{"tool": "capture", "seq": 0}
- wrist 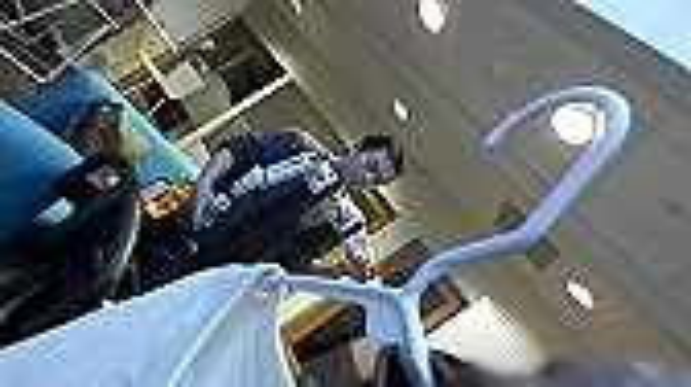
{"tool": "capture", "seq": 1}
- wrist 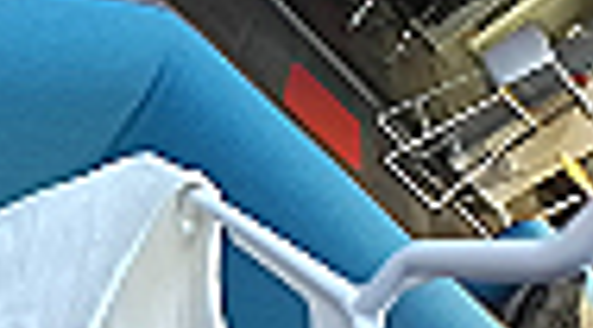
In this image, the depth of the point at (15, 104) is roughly 0.52 meters.
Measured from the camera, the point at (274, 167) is 0.73 meters away.
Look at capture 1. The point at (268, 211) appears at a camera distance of 0.73 meters.
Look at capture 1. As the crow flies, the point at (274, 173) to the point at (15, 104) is 0.32 meters.
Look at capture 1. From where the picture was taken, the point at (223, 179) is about 0.72 meters away.
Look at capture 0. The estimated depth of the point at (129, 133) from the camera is 1.58 meters.
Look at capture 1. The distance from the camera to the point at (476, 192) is 3.73 meters.
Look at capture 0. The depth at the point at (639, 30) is 1.75 meters.
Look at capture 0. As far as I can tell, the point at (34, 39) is 2.90 meters from the camera.
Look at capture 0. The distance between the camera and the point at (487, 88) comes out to 2.69 meters.
